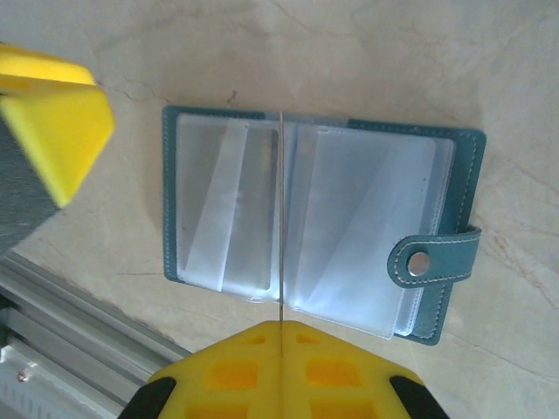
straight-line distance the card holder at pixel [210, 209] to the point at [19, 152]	10.4 centimetres.
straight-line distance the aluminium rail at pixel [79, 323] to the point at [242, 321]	14.8 centimetres.
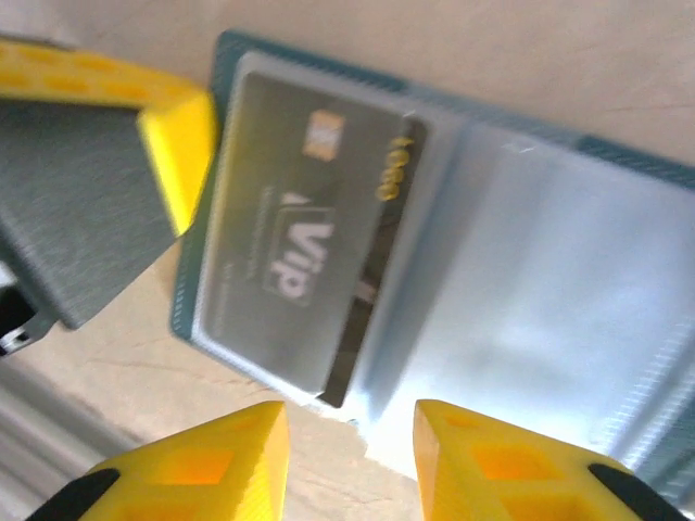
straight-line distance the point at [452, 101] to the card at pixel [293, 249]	5.8 centimetres.
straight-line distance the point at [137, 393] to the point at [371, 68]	15.9 centimetres.
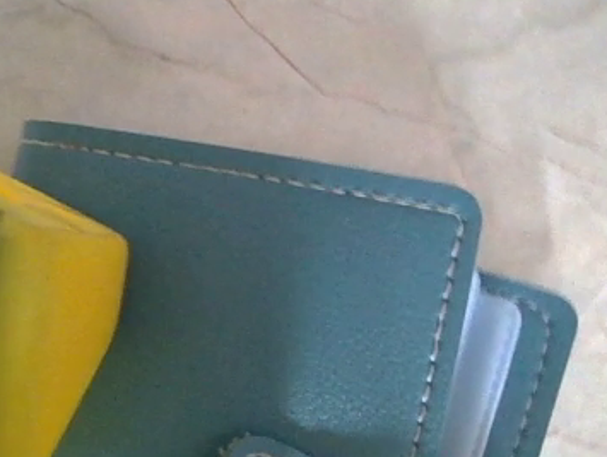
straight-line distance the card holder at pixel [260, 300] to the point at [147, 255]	1.7 centimetres.
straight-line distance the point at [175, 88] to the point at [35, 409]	6.0 centimetres.
